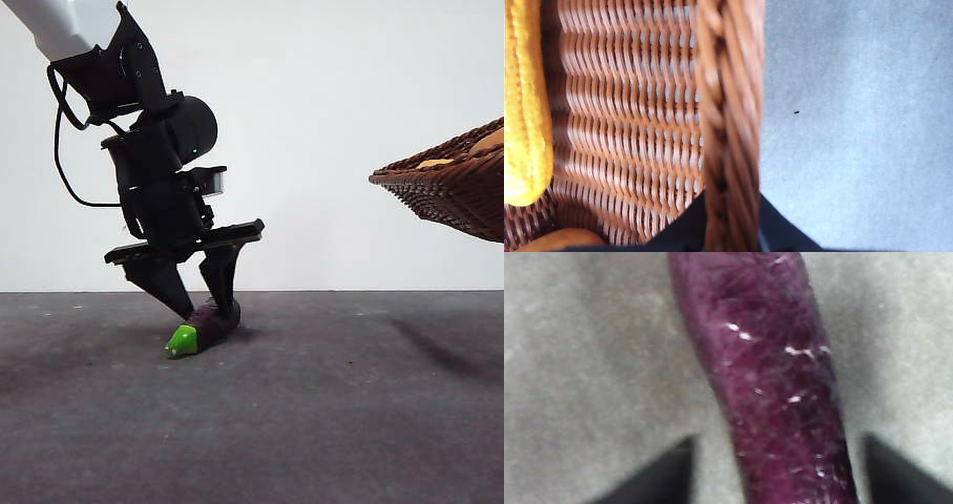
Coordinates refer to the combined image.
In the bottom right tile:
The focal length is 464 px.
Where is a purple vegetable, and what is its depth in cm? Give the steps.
Pixel: (772, 406)
Edges: (724, 412), (834, 379)
Apparent size = √((834 − 724)² + (412 − 379)²) = 115 px
True size ≈ 3.1 cm
Distance from the camera = focal length × true size ÷ apparent size = 464 × 3.1 ÷ 115 = 12.5 cm
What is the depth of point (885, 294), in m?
0.166
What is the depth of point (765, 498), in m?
0.119
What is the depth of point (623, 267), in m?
0.153
